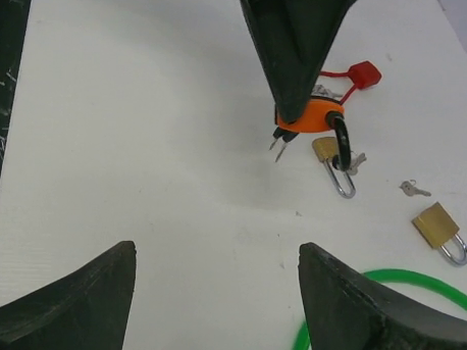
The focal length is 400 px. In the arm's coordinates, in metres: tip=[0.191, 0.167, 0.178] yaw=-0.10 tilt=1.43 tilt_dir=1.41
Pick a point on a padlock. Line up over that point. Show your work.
Padlock: at (434, 223)
Where the gripper would land: (134, 344)
Offset right in the image ~ 0.313 m
Offset up in the image ~ 0.146 m
Image right, in the arm's axes = (cos(yaw), sin(yaw)) = (cos(-0.10), sin(-0.10)) = (0.995, -0.100)
Image up, in the arm's axes = (-sin(yaw), cos(yaw)) = (0.100, 0.995)
Move = offset right * image right + offset up * image up = 0.313 * (0.995, -0.100) + 0.146 * (0.100, 0.995) = (0.326, 0.114) m
Goal = tip + move = (0.191, 0.167) + (0.326, 0.114) = (0.517, 0.281) m
Length of the move = sqrt(0.326**2 + 0.114**2) = 0.345 m
Lined up already (within 0.02 m)? 0.345 >= 0.02, so no
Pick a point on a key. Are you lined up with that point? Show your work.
Key: at (410, 189)
Where the gripper would land: (134, 344)
Offset right in the image ~ 0.306 m
Offset up in the image ~ 0.198 m
Image right, in the arm's axes = (cos(yaw), sin(yaw)) = (cos(-0.10), sin(-0.10)) = (0.995, -0.100)
Image up, in the arm's axes = (-sin(yaw), cos(yaw)) = (0.100, 0.995)
Move = offset right * image right + offset up * image up = 0.306 * (0.995, -0.100) + 0.198 * (0.100, 0.995) = (0.324, 0.166) m
Goal = tip + move = (0.191, 0.167) + (0.324, 0.166) = (0.515, 0.333) m
Length of the move = sqrt(0.324**2 + 0.166**2) = 0.364 m
Lined up (within 0.02 m)? 0.364 >= 0.02, so no
